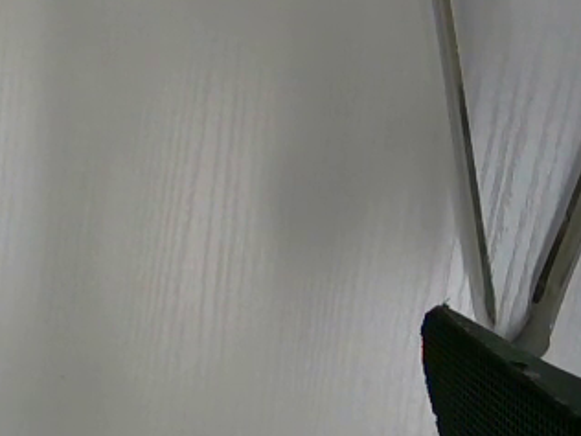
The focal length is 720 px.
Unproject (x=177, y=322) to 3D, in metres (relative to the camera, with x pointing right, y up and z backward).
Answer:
(-0.045, -0.042, -0.285)

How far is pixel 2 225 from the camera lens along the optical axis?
11.34 inches

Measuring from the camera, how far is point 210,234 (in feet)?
0.909

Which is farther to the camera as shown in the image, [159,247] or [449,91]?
[159,247]

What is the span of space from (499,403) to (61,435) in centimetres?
23.6

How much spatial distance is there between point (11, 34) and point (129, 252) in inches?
3.86

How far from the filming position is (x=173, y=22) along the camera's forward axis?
266 mm

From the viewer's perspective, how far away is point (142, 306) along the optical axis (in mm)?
286

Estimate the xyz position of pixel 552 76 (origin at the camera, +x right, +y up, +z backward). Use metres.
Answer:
(0.088, 0.048, -0.252)

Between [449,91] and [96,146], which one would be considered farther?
[96,146]

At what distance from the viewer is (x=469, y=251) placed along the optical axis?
10.36 inches

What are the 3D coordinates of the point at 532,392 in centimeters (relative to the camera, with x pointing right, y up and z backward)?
(3.3, -2.4, -10.3)

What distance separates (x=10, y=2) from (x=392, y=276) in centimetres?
18.1

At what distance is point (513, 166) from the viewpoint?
0.258 metres

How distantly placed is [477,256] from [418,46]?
0.251ft

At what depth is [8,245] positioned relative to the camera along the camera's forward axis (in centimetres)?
29.0

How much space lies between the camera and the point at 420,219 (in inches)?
10.46

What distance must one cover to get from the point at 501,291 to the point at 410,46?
0.092 meters

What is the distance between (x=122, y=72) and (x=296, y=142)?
0.237ft

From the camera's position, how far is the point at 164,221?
27.9 centimetres

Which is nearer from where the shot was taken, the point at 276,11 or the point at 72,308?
the point at 276,11
